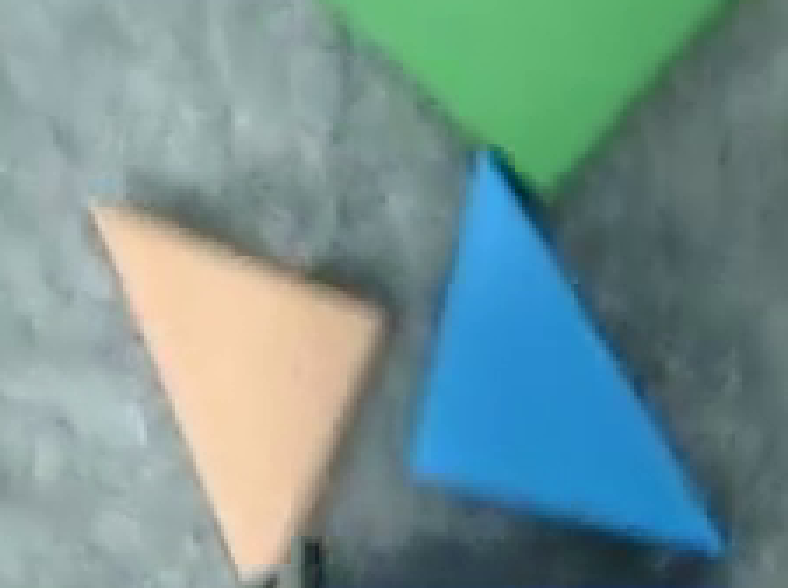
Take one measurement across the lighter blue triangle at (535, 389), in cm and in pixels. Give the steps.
True size ≈ 2.2 cm
Endpoints: (409, 464), (608, 347)
Size in the image = √((608 - 409)² + (464 - 347)²) = 231 px
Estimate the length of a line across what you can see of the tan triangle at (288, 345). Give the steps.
True size ≈ 2.3 cm
Endpoints: (165, 396), (379, 308)
Size in the image = √((379 - 165)² + (396 - 308)²) = 231 px
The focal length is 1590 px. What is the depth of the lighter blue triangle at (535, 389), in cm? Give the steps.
Distance = focal length × true size / size in the image = 1590 × 2.2 / 231 = 15.1 cm
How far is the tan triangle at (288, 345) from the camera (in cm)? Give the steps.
Distance = focal length × true size / size in the image = 1590 × 2.3 / 231 = 15.8 cm
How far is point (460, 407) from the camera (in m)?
0.15
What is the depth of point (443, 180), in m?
0.16
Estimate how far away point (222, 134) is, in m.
0.16
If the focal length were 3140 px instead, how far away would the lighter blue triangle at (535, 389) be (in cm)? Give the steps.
Distance = focal length × true size / size in the image = 3140 × 2.2 / 231 = 29.9 cm
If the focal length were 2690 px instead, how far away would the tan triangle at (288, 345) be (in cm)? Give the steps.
Distance = focal length × true size / size in the image = 2690 × 2.3 / 231 = 26.8 cm
